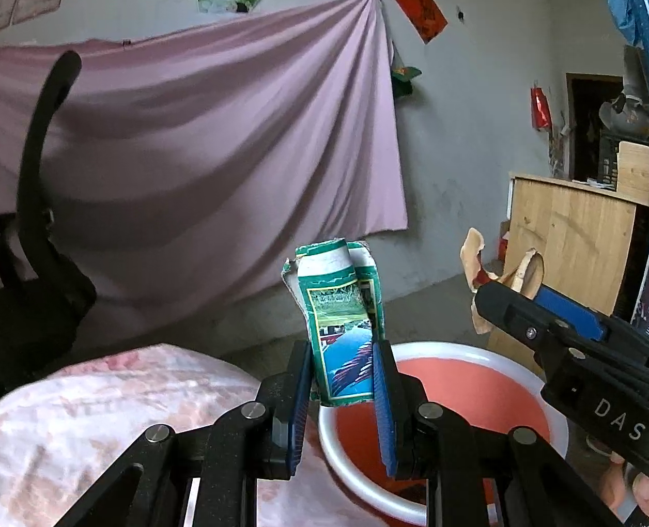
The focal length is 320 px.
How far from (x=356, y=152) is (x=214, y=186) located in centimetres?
57.0

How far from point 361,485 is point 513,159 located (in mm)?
2532

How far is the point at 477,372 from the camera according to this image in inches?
15.17

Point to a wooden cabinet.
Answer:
(574, 241)

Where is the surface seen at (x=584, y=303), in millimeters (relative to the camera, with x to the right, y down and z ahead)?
(724, 109, 664)

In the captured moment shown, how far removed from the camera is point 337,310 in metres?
0.116

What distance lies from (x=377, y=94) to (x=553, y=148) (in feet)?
8.721

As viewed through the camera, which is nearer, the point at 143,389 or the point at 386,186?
the point at 143,389

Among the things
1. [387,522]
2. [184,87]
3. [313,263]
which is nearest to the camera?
[313,263]

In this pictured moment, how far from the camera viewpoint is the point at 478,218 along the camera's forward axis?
1916 mm

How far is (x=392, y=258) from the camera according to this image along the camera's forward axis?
154.0 centimetres

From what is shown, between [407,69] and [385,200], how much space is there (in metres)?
0.614

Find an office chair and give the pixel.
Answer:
(27, 251)

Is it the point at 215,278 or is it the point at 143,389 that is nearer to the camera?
the point at 143,389

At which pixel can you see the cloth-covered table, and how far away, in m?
[120, 417], 0.221 m

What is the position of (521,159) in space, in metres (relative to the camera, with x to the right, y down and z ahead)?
(1.606, -0.867, 2.142)

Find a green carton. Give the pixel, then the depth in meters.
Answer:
(344, 329), 0.115 meters

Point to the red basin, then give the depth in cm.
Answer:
(466, 386), 39.0 cm

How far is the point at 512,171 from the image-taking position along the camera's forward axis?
207.9 cm

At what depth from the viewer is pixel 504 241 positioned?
2158 millimetres

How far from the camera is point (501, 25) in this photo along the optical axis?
1666mm

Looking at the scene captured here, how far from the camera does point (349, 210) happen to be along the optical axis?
127.7 centimetres
